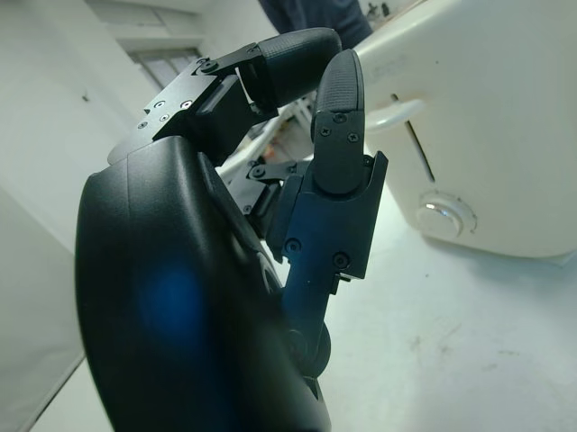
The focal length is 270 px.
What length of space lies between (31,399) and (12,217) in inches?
32.55

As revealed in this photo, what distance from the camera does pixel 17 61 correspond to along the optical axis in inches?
61.23

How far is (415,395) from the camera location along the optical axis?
0.500 ft

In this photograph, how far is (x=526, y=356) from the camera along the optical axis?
0.133 metres

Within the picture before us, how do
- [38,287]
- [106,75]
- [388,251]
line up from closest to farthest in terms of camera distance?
[388,251], [38,287], [106,75]

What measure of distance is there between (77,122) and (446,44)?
7.373 ft

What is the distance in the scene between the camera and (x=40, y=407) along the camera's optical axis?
1112 millimetres

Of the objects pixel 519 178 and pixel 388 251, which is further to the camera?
pixel 388 251

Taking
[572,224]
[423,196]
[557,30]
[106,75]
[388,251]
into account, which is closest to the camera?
[557,30]

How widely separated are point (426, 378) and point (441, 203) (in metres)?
0.106

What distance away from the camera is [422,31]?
12.3cm

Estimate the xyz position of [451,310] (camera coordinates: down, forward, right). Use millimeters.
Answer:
(67, 176, 112)

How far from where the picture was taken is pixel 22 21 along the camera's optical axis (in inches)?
63.93

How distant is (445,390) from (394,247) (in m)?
0.126

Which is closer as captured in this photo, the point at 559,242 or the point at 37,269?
the point at 559,242

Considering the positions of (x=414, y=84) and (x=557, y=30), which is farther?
(x=414, y=84)

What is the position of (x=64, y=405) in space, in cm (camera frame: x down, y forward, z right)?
(34.8, 45.8, -38.4)

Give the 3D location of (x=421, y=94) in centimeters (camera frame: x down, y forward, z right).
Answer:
(-6.1, 14.3, 7.4)

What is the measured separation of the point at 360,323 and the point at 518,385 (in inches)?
4.02

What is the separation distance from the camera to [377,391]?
0.547 ft

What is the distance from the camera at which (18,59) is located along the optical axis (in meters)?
1.563

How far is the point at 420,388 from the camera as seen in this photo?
0.502ft

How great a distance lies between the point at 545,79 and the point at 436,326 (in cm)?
14.7
